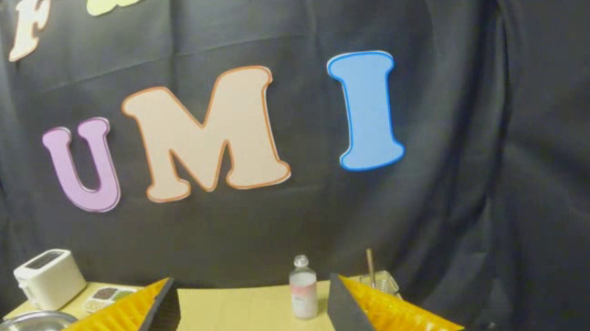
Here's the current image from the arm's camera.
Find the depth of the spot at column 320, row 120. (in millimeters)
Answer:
Close to 648mm.
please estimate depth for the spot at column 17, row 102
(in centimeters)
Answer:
The depth is 60.6cm.
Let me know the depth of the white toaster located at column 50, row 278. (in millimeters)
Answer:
Its depth is about 578mm.
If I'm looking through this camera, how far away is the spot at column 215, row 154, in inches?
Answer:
The depth is 25.8in.
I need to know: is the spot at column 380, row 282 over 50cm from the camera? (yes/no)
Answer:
yes
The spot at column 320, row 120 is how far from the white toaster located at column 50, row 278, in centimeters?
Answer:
Roughly 92.7cm.
